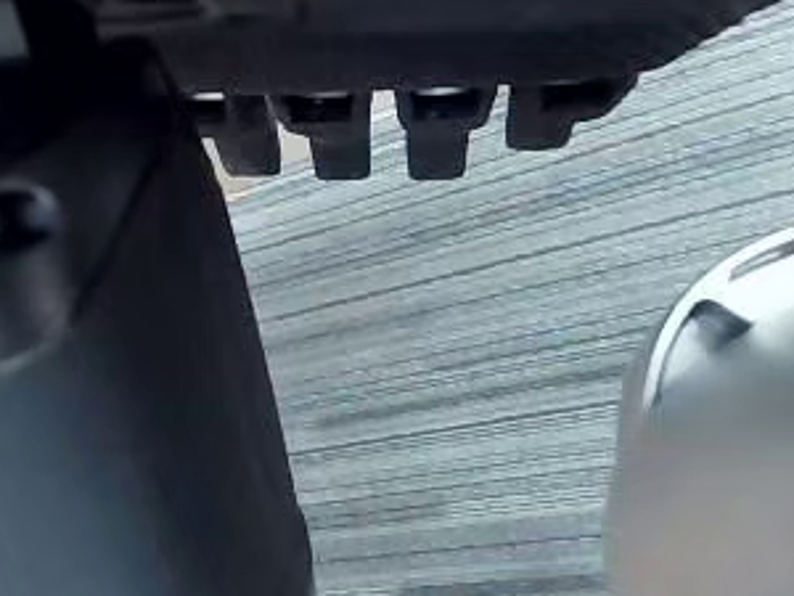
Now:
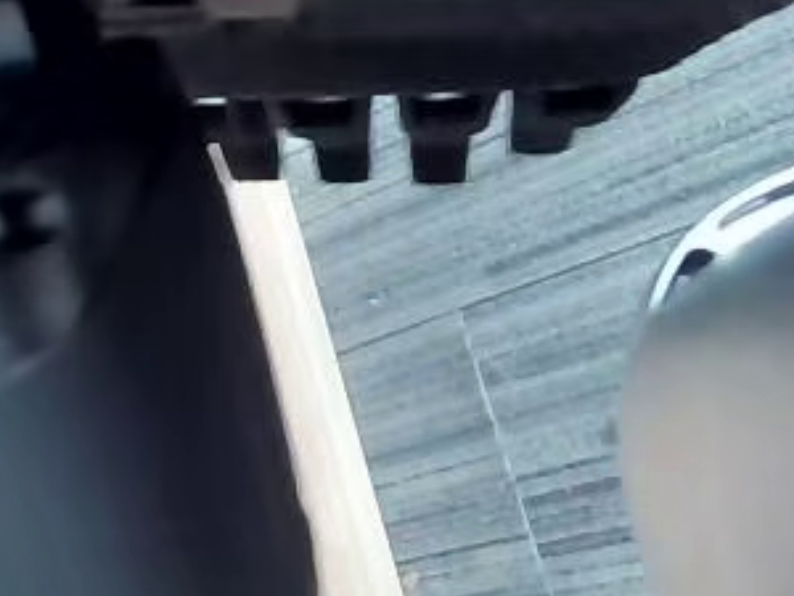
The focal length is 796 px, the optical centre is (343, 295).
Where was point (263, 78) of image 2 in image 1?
on the gripper
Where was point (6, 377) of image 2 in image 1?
on the gripper
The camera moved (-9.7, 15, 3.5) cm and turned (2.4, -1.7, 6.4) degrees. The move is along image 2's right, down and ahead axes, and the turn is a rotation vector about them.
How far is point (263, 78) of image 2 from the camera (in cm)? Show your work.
In image 1: it moves with the camera, so can't triangulate
Depth ≈ 6.9 cm
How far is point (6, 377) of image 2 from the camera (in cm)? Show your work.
In image 1: it moves with the camera, so can't triangulate
Depth ≈ 4.7 cm
